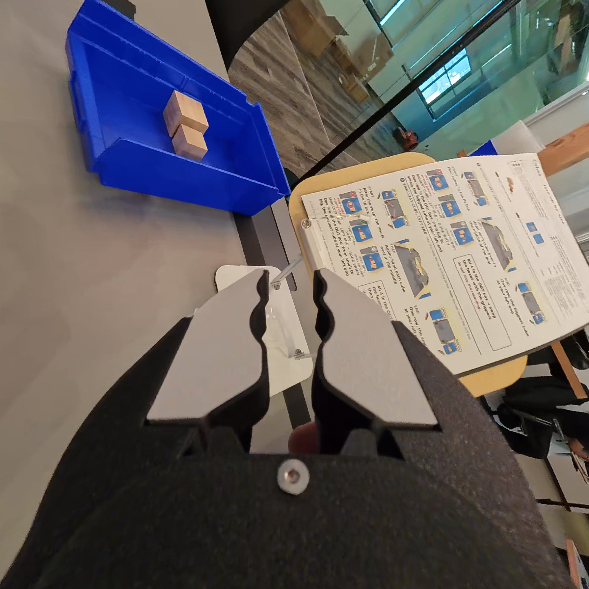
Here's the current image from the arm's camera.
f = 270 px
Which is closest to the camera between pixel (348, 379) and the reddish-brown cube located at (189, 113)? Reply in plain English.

Checking pixel (348, 379) against the reddish-brown cube located at (189, 113), the one with less depth is pixel (348, 379).

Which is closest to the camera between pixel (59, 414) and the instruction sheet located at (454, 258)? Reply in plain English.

Checking pixel (59, 414) against the instruction sheet located at (454, 258), the one with less depth is pixel (59, 414).

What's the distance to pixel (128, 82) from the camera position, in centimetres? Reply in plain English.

In this image, the depth of pixel (128, 82) is roughly 41.2 cm.

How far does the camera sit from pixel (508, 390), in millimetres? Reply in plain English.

Pixel (508, 390) sits 3276 mm from the camera.

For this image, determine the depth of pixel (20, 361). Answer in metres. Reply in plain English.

From the viewpoint of this photo, pixel (20, 361) is 0.242 m away.

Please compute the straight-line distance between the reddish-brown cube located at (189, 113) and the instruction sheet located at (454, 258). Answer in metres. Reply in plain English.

distance from the reddish-brown cube located at (189, 113) to the instruction sheet located at (454, 258) is roughly 0.478 m

